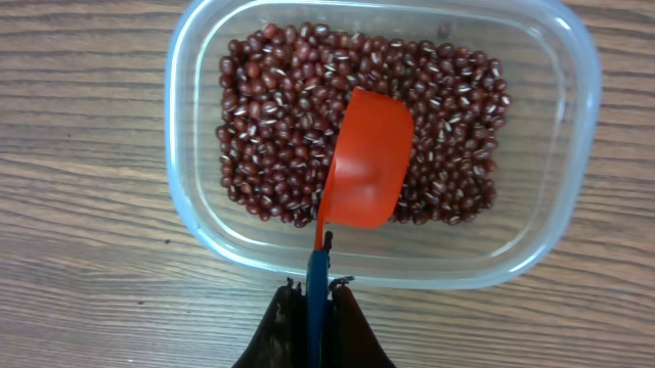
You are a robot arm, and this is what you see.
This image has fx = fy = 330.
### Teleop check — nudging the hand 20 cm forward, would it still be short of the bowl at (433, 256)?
No.

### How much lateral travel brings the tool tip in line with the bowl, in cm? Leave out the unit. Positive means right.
6.9

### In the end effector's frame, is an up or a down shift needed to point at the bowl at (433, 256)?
down

